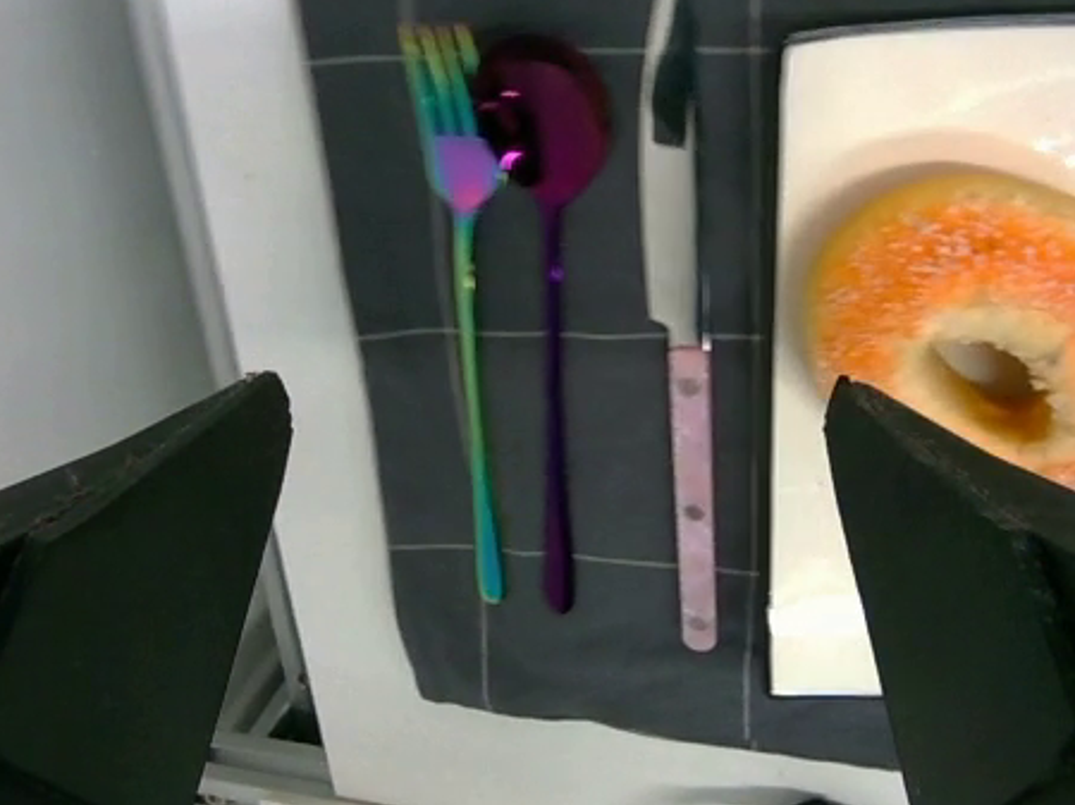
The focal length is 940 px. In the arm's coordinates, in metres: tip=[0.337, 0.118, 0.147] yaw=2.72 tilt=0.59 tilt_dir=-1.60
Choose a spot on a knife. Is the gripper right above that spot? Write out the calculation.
Knife: pixel (674, 187)
Where the gripper would land: (687, 204)
Error right in the picture ≈ -0.003 m
Error up in the picture ≈ 0.005 m
Picture right, in the arm's axes = (cos(yaw), sin(yaw)) = (cos(2.72), sin(2.72)) = (-0.912, 0.409)
Picture up, in the arm's axes = (-sin(yaw), cos(yaw)) = (-0.409, -0.912)
Move = error right × picture right + error up × picture up = -0.003 × (-0.912, 0.409) + 0.005 × (-0.409, -0.912) = (0.001, -0.006) m
Goal = tip + move = (0.337, 0.118) + (0.001, -0.006) = (0.338, 0.112) m
Distance to move = √(0.001² + (-0.006)²) = 0.006 m
Lined up (within 0.02 m)? 0.006 < 0.02, so yes
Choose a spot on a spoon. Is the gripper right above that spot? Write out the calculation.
Spoon: pixel (548, 142)
Where the gripper would land: (687, 204)
Error right in the picture ≈ -0.034 m
Error up in the picture ≈ 0.021 m
Picture right, in the arm's axes = (cos(yaw), sin(yaw)) = (cos(2.72), sin(2.72)) = (-0.912, 0.409)
Picture up, in the arm's axes = (-sin(yaw), cos(yaw)) = (-0.409, -0.912)
Move = error right × picture right + error up × picture up = -0.034 × (-0.912, 0.409) + 0.021 × (-0.409, -0.912) = (0.022, -0.033) m
Goal = tip + move = (0.337, 0.118) + (0.022, -0.033) = (0.359, 0.085) m
Distance to move = √(0.022² + (-0.033)²) = 0.040 m
Lined up (within 0.02 m)? 0.040 ≥ 0.02, so no
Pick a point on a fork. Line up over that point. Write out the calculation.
Fork: pixel (457, 261)
Where the gripper would land: (687, 204)
Error right in the picture ≈ -0.072 m
Error up in the picture ≈ -0.022 m
Picture right, in the arm's axes = (cos(yaw), sin(yaw)) = (cos(2.72), sin(2.72)) = (-0.912, 0.409)
Picture up, in the arm's axes = (-sin(yaw), cos(yaw)) = (-0.409, -0.912)
Move = error right × picture right + error up × picture up = -0.072 × (-0.912, 0.409) + (-0.022) × (-0.409, -0.912) = (0.075, -0.009) m
Goal = tip + move = (0.337, 0.118) + (0.075, -0.009) = (0.412, 0.109) m
Distance to move = √(0.075² + (-0.009)²) = 0.076 m
Lined up before the move (within 0.02 m)? 0.076 ≥ 0.02, so no
